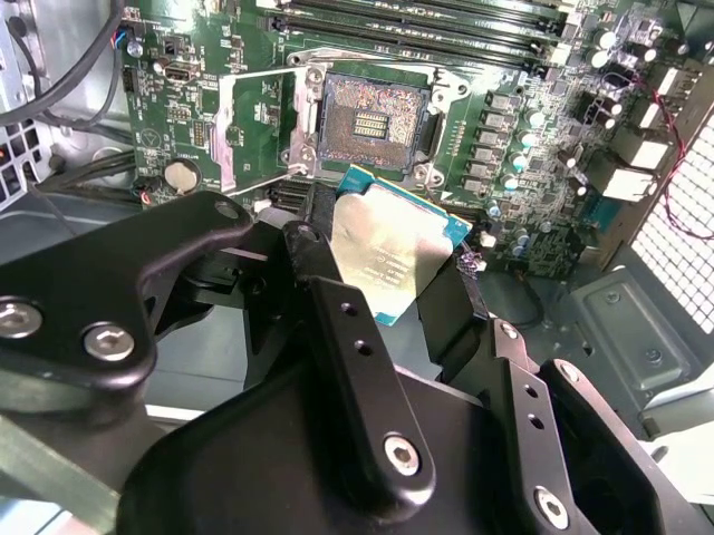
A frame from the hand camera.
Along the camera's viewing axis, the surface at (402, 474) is 6.0 centimetres out.
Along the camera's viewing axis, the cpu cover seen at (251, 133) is 26.6 centimetres out.
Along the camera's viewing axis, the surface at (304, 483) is 6.0 centimetres out.
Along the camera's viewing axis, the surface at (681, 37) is 22.6 centimetres out.
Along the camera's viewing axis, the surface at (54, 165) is 29.2 centimetres out.
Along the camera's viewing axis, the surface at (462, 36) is 23.0 centimetres out.
